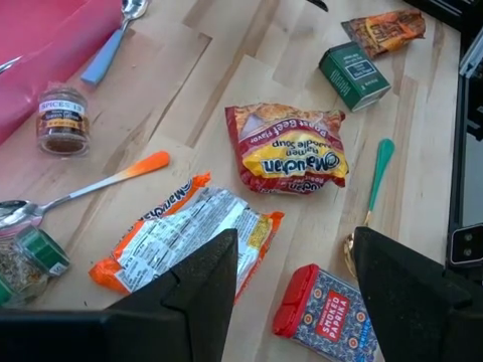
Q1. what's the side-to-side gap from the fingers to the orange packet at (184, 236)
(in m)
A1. 0.079 m to the left or so.

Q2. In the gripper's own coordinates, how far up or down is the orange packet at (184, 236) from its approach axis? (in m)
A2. The gripper should go 0.078 m down.

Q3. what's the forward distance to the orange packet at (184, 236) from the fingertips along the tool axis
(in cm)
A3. The orange packet at (184, 236): 14.3 cm.

